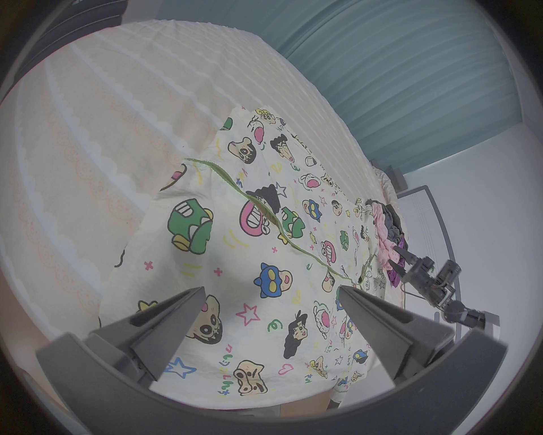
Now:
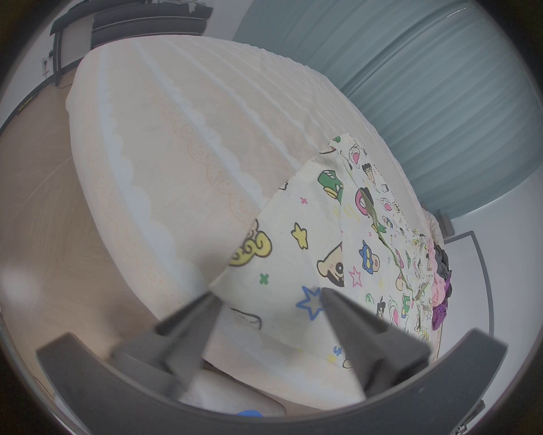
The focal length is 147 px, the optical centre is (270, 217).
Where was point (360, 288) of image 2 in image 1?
[257, 322]
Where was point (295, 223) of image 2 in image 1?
[140, 302]
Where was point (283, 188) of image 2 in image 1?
[119, 263]
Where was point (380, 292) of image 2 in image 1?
[295, 308]
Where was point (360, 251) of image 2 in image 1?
[255, 280]
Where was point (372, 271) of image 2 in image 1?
[279, 292]
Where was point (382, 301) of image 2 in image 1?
[300, 315]
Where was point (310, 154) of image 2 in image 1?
[173, 172]
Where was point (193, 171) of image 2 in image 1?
[52, 275]
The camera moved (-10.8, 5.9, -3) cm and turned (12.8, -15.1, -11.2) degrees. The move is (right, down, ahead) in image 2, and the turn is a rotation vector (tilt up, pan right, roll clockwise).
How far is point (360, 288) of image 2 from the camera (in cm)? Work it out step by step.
Match in image 1: (257, 322)
Lens distortion: too large to triangulate
Depth ≈ 14.1 cm
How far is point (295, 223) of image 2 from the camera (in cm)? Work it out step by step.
Match in image 1: (140, 302)
Lens distortion: too large to triangulate
Depth ≈ 11.5 cm
